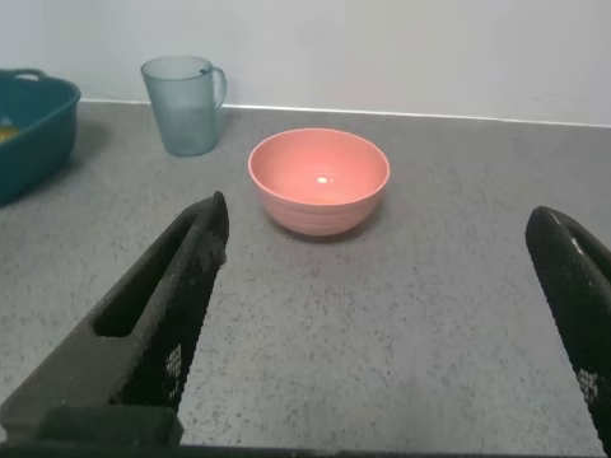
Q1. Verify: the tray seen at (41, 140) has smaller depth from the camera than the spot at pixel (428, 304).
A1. No.

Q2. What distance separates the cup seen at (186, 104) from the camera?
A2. It's about 0.527 m away.

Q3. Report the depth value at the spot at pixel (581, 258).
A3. Roughly 0.091 m.

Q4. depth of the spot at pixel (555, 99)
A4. Looks like 0.668 m.

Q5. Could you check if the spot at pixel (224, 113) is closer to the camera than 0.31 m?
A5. No.

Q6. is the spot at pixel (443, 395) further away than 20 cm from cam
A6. Yes.

